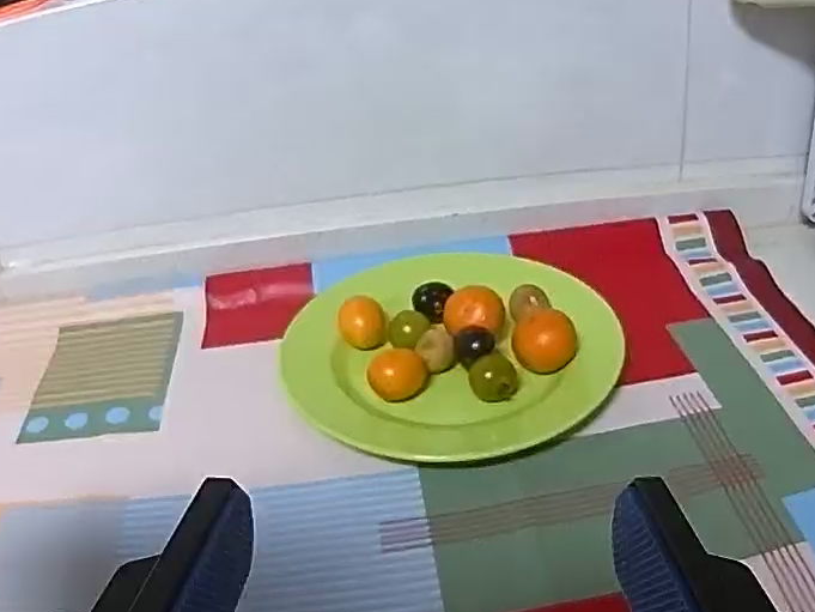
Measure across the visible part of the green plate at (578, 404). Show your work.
Actual span ≈ 21.2 cm
Opposite edges: (277, 364), (625, 354)
Apparent span = √((625 − 277)² + (364 − 354)²) = 348 px
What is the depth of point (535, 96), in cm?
53.4
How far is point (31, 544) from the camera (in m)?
0.345
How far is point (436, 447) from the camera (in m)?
0.381
